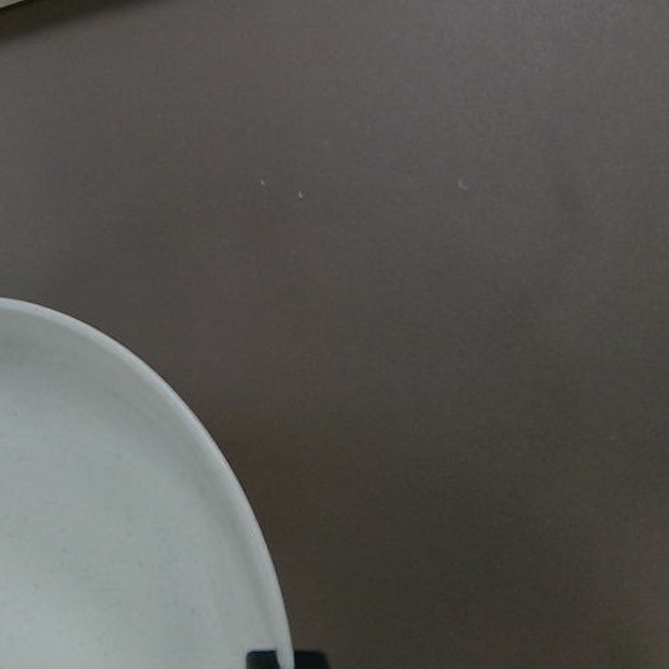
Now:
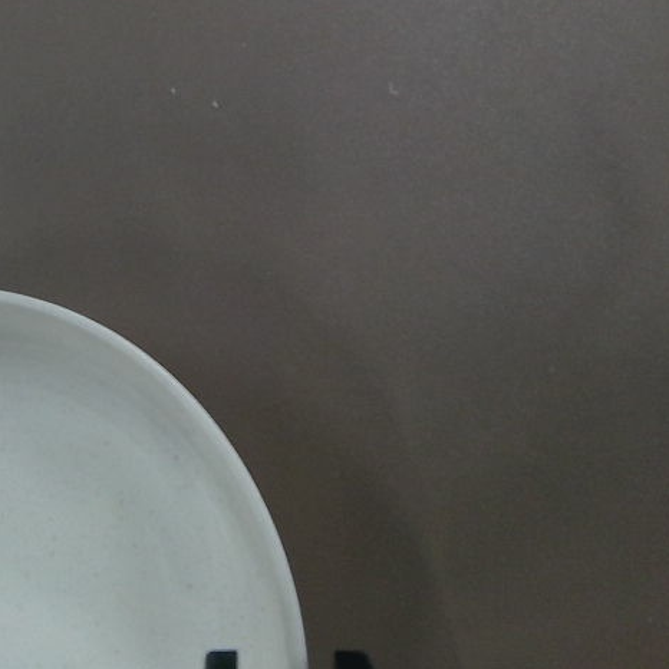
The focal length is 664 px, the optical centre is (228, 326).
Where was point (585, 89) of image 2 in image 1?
[637, 188]
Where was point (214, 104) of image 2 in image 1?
[301, 196]
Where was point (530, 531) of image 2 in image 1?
[595, 583]
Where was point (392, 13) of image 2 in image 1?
[461, 118]
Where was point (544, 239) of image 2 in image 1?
[603, 321]
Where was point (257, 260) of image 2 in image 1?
[342, 335]
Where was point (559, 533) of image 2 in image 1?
[621, 585]
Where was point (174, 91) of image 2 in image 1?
[265, 184]
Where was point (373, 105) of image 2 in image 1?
[446, 199]
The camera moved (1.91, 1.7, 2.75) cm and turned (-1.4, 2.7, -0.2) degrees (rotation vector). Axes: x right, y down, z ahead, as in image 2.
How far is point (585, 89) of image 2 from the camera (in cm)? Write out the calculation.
In image 1: (637, 188)
Lens distortion: small
Corrected for the turn = (637, 188) rotated by (1.4, -2.7, 0.2) degrees = (598, 176)
Parallax in y = 176 − 89 = 87 px
Pixels from centre = 176 − 326 = -150 px
Depth = (focal length × move down − pixels from centre × move ahead) / parallax = (664 × 1.7 − (-150) × 2.75) / 87 = (1128.8 − (-412.5)) / 87 = 1541.3 / 87 = 17.7 cm
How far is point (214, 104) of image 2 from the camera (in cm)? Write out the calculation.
In image 1: (301, 196)
Lens distortion: small
Corrected for the turn = (301, 196) rotated by (1.4, -2.7, 0.2) degrees = (270, 180)
Parallax in y = 180 − 104 = 76 px
Pixels from centre = 180 − 326 = -146 px
Depth = (focal length × move down − pixels from centre × move ahead) / parallax = (664 × 1.7 − (-146) × 2.75) / 76 = (1128.8 − (-401.5)) / 76 = 1530.3 / 76 = 20.1 cm
